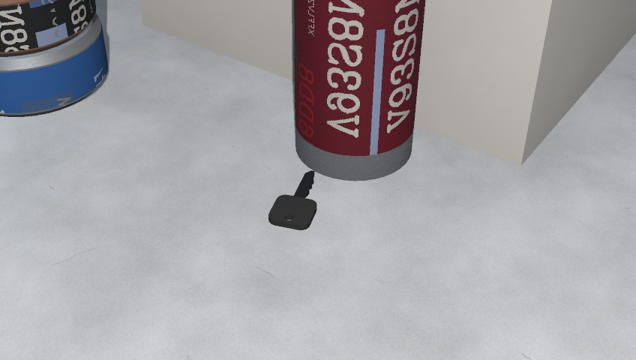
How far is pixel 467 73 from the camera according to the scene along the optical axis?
423 mm

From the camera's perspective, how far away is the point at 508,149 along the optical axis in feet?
1.418

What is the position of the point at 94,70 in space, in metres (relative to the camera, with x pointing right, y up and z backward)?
(-0.123, 0.060, -0.474)

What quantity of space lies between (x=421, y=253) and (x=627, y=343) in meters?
0.092

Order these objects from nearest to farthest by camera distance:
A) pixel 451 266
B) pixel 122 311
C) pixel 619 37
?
pixel 122 311 < pixel 451 266 < pixel 619 37

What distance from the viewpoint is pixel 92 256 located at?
1.237 feet

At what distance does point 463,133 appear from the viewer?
0.444 metres

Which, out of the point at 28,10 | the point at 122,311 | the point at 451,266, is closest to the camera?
the point at 122,311

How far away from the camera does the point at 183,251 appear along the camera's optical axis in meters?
0.380

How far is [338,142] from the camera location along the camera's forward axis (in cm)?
40.9

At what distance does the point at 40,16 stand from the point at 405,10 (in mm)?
188

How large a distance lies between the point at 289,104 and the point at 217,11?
0.249 ft

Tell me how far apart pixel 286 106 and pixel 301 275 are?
0.134m

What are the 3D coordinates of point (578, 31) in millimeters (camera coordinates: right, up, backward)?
(131, 74, -433)

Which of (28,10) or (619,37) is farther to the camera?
(619,37)

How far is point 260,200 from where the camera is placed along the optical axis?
1.342 ft

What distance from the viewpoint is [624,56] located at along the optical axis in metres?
0.523

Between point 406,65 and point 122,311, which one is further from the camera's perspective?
point 406,65

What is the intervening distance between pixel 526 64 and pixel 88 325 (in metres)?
0.226

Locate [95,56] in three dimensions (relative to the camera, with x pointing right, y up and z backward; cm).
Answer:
(-12.2, 6.8, -47.3)

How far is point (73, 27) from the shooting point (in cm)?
45.3

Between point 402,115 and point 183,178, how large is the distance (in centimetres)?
11.1
